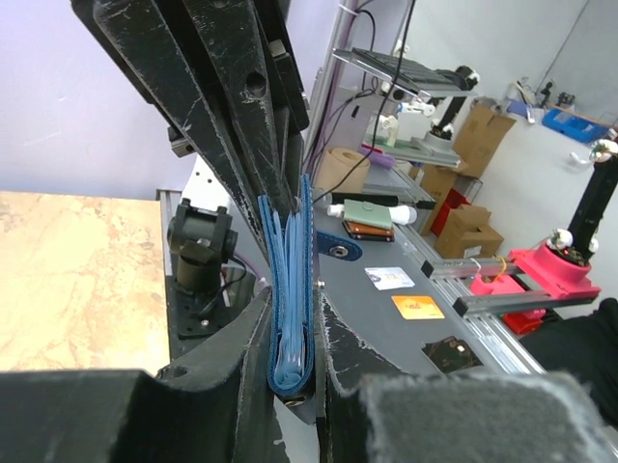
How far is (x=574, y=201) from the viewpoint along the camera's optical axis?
2.243 meters

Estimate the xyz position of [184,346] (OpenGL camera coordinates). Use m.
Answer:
(-0.170, -0.147, -0.490)

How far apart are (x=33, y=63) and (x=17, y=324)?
406 millimetres

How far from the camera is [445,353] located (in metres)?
0.602

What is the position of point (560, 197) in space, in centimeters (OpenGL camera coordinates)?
(153.1, 23.3, -232.3)

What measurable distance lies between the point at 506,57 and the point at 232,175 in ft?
9.604

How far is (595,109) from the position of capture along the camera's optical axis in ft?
7.628

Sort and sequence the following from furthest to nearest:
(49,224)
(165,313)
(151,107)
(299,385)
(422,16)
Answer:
(422,16), (151,107), (49,224), (165,313), (299,385)

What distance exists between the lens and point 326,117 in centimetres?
78.0

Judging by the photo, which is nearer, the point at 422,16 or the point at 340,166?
the point at 340,166

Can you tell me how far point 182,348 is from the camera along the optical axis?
1.599 ft

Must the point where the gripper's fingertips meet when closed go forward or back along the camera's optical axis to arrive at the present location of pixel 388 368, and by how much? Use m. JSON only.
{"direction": "back", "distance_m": 0.074}

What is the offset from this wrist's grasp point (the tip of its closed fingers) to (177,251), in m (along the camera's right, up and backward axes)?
(-0.172, 0.003, -0.342)

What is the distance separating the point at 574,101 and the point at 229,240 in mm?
2804

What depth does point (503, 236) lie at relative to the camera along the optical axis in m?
2.673

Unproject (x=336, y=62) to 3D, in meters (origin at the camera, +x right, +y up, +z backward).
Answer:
(0.041, 0.329, -0.714)

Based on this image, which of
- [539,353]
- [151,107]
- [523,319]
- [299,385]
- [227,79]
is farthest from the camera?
[523,319]

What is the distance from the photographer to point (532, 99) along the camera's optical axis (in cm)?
256.7

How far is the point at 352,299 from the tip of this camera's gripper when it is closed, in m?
0.522

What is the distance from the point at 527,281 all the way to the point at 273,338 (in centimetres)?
93.2

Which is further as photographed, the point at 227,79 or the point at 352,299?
the point at 352,299

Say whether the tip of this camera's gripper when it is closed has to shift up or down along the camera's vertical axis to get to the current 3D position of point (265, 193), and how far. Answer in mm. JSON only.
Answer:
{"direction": "up", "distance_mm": 42}

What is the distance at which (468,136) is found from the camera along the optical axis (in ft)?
8.954

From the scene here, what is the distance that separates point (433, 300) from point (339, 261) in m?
0.193

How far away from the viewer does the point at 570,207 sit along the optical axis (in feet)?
7.428

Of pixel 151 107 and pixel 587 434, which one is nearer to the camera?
pixel 587 434

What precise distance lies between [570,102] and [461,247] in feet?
3.883
